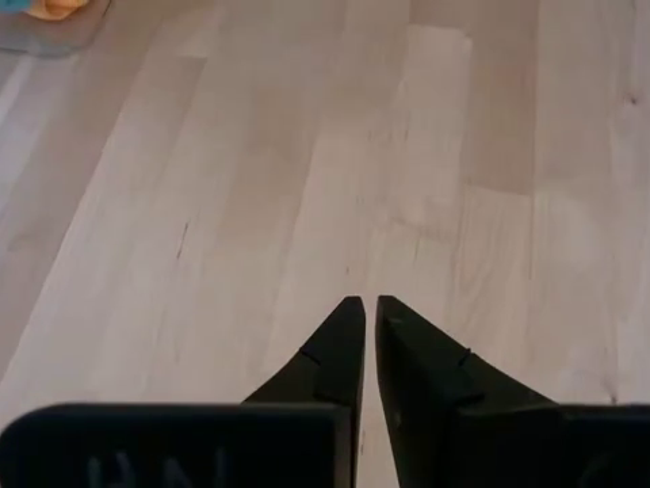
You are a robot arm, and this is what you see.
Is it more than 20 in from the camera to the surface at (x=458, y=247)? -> no
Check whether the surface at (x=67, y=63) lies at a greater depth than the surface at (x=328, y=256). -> yes
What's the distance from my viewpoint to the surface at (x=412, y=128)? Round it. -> 12 in or so.
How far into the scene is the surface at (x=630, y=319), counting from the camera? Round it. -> The camera is 9 in from the surface at (x=630, y=319).
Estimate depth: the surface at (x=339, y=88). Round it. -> Looks like 12 in.
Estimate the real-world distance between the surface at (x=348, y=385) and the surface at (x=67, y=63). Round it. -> I get 14 in.
